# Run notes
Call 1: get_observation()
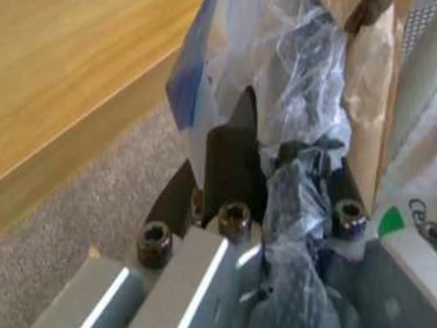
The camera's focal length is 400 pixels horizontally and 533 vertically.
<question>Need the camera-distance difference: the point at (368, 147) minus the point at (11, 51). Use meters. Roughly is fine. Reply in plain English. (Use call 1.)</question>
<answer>Something like -0.22 m.</answer>
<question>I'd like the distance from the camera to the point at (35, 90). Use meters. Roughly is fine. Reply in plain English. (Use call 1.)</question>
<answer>The point at (35, 90) sits about 0.33 m away.</answer>
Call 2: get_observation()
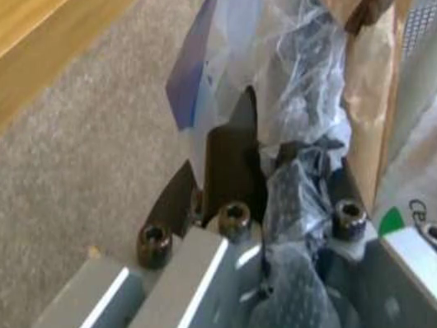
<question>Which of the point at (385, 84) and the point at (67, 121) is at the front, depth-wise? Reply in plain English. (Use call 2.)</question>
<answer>The point at (385, 84) is the nearer one.</answer>
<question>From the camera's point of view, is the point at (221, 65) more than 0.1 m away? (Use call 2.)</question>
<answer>Yep</answer>
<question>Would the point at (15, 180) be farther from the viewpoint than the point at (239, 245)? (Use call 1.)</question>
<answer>Yep</answer>
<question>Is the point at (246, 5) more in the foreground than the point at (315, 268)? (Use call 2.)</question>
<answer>Nope</answer>
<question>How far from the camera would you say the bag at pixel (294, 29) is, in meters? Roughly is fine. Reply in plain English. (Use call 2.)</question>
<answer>Looks like 0.12 m.</answer>
